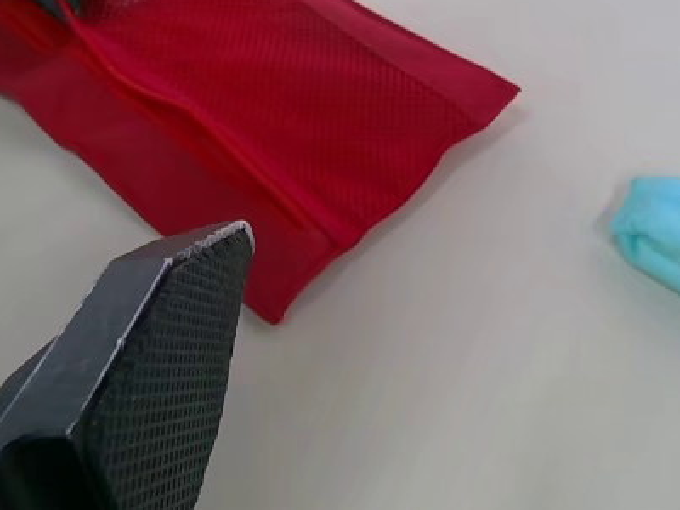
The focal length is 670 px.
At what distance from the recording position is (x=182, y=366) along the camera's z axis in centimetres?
7.7

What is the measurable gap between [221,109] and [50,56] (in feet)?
0.30

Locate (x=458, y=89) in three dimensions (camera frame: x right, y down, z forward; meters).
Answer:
(0.060, -0.085, 0.330)

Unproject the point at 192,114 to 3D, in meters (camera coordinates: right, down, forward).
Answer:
(-0.065, -0.063, 0.301)

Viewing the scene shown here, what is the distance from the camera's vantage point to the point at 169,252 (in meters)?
0.08

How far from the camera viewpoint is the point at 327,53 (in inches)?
13.20

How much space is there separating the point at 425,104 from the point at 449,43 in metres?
0.06

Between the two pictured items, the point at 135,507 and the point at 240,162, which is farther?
the point at 240,162

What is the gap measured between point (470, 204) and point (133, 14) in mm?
202

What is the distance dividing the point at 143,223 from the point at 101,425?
0.23 m

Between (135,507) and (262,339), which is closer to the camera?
(135,507)

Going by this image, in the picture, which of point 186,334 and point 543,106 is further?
point 543,106

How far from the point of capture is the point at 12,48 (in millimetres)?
332

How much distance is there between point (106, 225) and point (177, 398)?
21.5 cm

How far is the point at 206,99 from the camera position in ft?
1.03

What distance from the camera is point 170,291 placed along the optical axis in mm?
75

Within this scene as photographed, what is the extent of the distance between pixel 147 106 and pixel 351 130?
9.4 cm

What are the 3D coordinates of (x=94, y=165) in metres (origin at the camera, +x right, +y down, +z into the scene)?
(-0.104, -0.039, 0.293)

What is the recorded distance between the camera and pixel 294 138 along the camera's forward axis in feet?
0.99

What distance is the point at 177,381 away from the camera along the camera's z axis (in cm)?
7.6

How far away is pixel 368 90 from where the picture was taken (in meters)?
0.32
